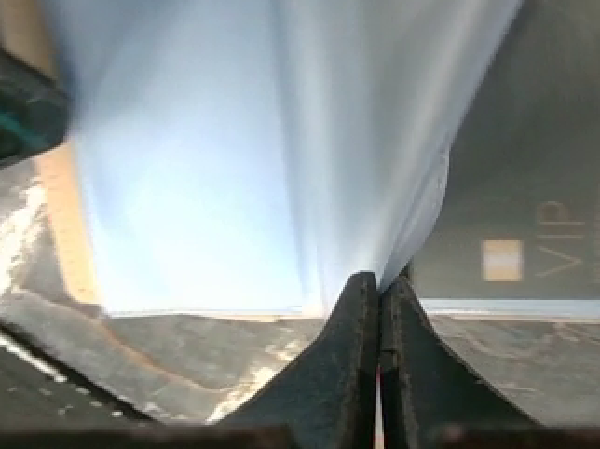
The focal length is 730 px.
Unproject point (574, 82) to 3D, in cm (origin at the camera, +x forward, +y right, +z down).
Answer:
(14.6, 5.7, -2.9)

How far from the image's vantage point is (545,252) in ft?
0.533

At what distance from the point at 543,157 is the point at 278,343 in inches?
3.39

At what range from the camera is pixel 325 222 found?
6.68 inches

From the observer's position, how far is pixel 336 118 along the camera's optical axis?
0.158 meters

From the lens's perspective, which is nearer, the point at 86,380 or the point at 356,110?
the point at 356,110

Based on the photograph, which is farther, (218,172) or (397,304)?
(218,172)

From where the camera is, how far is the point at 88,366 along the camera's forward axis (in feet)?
0.705

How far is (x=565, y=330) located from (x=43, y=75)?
135 mm

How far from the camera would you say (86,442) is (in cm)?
3.5

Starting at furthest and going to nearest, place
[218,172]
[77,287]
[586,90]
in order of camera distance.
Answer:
[77,287] > [218,172] > [586,90]

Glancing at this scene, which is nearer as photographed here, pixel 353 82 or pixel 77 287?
pixel 353 82

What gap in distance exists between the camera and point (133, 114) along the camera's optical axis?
6.63 inches

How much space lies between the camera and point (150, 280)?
190 mm

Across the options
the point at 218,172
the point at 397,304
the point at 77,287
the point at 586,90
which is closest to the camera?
the point at 397,304

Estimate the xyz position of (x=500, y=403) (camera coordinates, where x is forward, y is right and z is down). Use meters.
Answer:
(0.082, 0.023, 0.021)

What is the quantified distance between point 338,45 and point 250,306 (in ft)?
0.230

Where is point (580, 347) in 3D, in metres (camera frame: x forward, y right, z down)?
(0.178, 0.071, 0.031)

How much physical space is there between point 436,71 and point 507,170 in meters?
0.027

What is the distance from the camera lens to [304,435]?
73 mm

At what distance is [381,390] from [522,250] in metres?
0.084

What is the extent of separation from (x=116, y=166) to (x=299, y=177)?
4.4 cm

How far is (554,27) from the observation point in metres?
0.142
